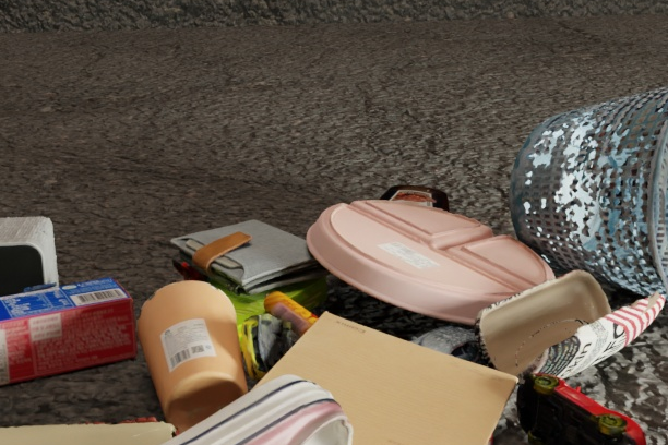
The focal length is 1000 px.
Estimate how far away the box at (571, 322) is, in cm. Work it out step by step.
Edge pixels: (491, 362), (662, 294)
True span ≈ 14.3 cm
Span in the image = √((662 - 491)² + (362 - 294)²) = 184 px
Depth = focal length × true span / span in the image = 1000 × 14.3 / 184 = 77.7 cm
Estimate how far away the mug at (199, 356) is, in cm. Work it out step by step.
Edge pixels: (170, 284), (213, 413)
True span ≈ 9.9 cm
Span in the image = √((213 - 170)² + (413 - 284)²) = 136 px
Depth = focal length × true span / span in the image = 1000 × 9.9 / 136 = 72.8 cm
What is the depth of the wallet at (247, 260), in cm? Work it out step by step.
Edge pixels: (170, 240), (321, 271)
True span ≈ 14.1 cm
Span in the image = √((321 - 170)² + (271 - 240)²) = 154 px
Depth = focal length × true span / span in the image = 1000 × 14.1 / 154 = 91.6 cm
